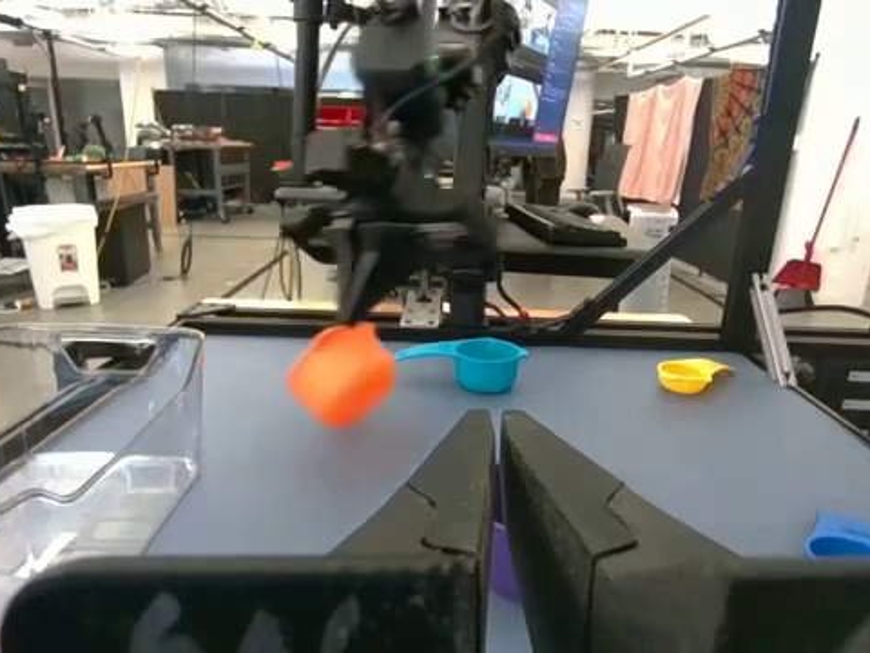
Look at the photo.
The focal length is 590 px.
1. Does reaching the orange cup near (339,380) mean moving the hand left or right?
Left
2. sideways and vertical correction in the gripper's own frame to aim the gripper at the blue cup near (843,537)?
Right by 23.5 cm, down by 18.6 cm
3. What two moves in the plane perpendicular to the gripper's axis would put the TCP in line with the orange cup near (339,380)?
Left by 8.8 cm, down by 12.6 cm
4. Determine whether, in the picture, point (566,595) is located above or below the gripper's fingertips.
Below
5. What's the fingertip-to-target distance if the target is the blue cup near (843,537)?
35.9 cm
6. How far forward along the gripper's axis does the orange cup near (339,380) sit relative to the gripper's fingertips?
30.0 cm
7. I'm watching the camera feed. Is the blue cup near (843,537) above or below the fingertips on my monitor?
Below
